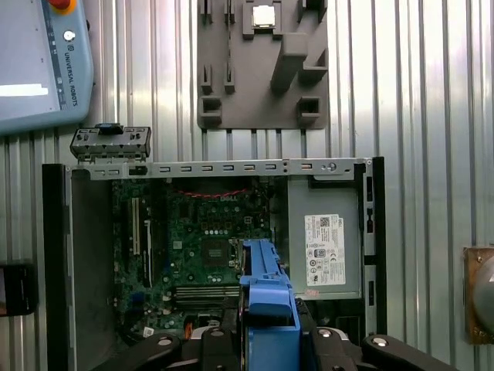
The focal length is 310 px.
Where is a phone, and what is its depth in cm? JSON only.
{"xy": [18, 280], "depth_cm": 47.0}
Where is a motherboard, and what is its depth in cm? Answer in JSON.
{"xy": [181, 231], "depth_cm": 47.1}
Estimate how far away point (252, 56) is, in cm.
48.0
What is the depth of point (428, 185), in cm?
49.6
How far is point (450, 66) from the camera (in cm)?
49.6
